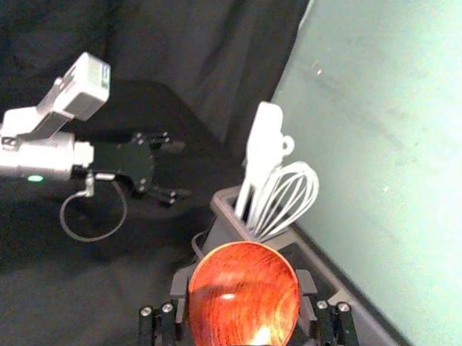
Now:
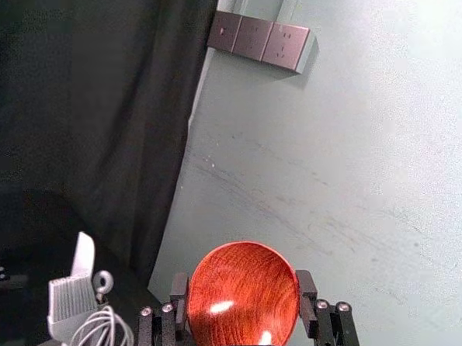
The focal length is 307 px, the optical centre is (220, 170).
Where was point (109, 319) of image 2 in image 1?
[299, 169]
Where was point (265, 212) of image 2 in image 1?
[369, 124]
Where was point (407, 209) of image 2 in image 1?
out of view
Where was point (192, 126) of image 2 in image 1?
[303, 28]
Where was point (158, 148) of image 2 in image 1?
[264, 49]
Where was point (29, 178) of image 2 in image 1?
[146, 68]
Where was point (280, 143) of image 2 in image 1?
[405, 51]
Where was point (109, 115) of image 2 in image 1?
[224, 8]
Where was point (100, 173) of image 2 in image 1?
[206, 69]
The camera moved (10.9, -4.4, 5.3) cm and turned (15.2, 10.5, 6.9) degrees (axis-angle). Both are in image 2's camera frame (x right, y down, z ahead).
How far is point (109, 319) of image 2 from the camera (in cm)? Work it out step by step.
Match in image 1: (299, 169)
Lens distortion: small
Without the rotation = (299, 169) rotated by (-15.2, -10.5, -6.9) degrees = (247, 245)
Shift in x = 247 − 109 = 138 px
Pixels from centre = 247 − 220 = 27 px
Depth = (focal length × move right − pixels from centre × move ahead) / shift = (307 × 10.9 − 27 × 5.3) / 138 = (3346.3 − 143.1) / 138 = 3203.2 / 138 = 23.2 cm
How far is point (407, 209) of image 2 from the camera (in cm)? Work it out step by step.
Match in image 1: out of view, so can't triangulate
Estimated depth ≈ 57.0 cm
